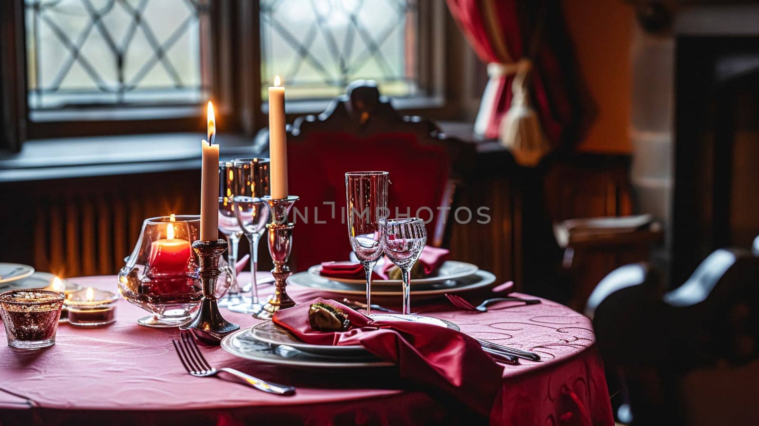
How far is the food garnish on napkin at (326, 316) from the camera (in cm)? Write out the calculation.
Edges: (308, 320), (349, 320)
Physical size ~ 5.3 cm
Size in pixels = 349 - 308 = 41 px
Focal length ~ 1670 px
Depth = focal length * physical size / size in pixels = 1670 * 5.3 / 41 = 215.9 cm
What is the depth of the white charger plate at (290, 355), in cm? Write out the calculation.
Edges: (236, 331), (389, 367)
Physical size ~ 19.6 cm
Size in pixels = sqrt((389 - 236)**2 + (367 - 331)**2) = 157 px
Depth = focal length * physical size / size in pixels = 1670 * 19.6 / 157 = 208.5 cm
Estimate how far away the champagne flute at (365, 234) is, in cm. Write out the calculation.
Edges: (367, 171), (367, 314)
Physical size ~ 19.3 cm
Size in pixels = 314 - 171 = 143 px
Depth = focal length * physical size / size in pixels = 1670 * 19.3 / 143 = 225.4 cm
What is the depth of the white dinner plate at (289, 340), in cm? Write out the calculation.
Edges: (253, 337), (459, 329)
Physical size ~ 26.4 cm
Size in pixels = sqrt((459 - 253)**2 + (337 - 329)**2) = 206 px
Depth = focal length * physical size / size in pixels = 1670 * 26.4 / 206 = 214.0 cm
